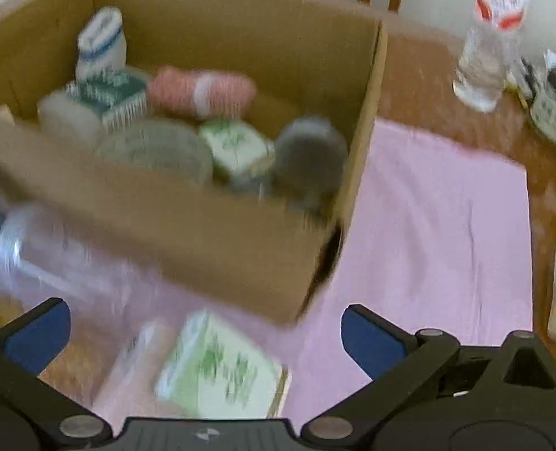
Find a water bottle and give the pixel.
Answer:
(492, 17)

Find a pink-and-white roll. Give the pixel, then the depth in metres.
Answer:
(201, 91), 0.294 metres

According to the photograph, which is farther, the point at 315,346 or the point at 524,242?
the point at 524,242

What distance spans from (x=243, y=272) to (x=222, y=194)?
0.168 ft

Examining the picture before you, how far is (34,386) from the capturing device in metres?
0.06

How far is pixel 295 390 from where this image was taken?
0.719 feet

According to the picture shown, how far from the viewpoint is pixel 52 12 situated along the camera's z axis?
29.9cm

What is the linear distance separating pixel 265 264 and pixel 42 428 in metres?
0.14

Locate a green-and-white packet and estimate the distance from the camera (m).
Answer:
[221, 371], 0.181 m

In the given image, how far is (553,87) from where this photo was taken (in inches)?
14.75

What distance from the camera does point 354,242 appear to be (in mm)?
287

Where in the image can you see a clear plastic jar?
(51, 255)

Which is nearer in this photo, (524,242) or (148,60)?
(524,242)

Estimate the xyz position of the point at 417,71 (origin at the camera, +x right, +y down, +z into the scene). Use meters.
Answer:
(0.172, -0.179, 0.460)

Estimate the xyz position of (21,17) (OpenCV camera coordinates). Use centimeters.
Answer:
(-20.4, -17.1, 26.6)

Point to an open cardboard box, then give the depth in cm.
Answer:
(198, 248), 19.8 cm

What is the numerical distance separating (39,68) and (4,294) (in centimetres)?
22.8

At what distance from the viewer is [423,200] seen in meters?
0.32

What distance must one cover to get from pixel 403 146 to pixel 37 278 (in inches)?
12.06

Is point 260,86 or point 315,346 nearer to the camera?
point 315,346

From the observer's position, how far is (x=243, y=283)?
21.2 cm

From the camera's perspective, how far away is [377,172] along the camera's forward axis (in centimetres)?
33.4
